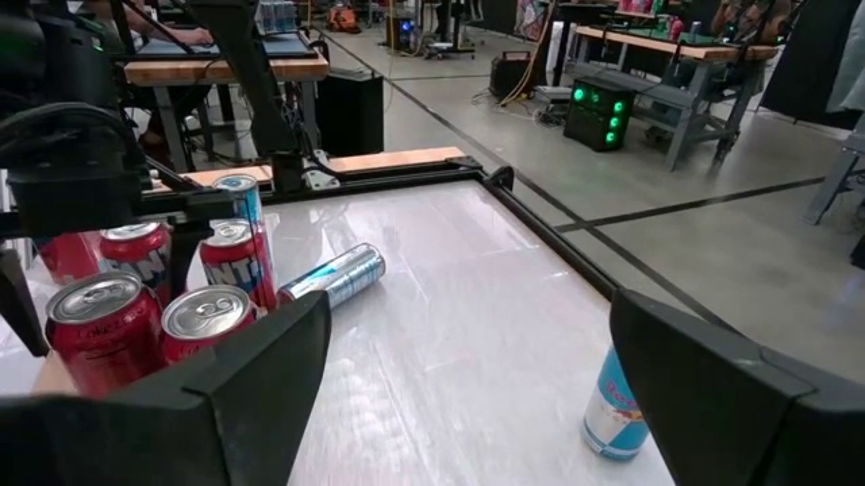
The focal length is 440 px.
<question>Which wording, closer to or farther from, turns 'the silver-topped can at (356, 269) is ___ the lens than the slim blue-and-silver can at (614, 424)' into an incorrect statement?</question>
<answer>Closer to.</answer>
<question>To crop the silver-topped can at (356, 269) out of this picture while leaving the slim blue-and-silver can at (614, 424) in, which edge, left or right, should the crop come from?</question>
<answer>Left.</answer>
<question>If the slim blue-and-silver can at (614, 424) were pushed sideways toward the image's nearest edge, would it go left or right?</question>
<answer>Right.</answer>
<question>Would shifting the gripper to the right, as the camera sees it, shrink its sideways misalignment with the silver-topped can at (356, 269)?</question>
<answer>No.</answer>
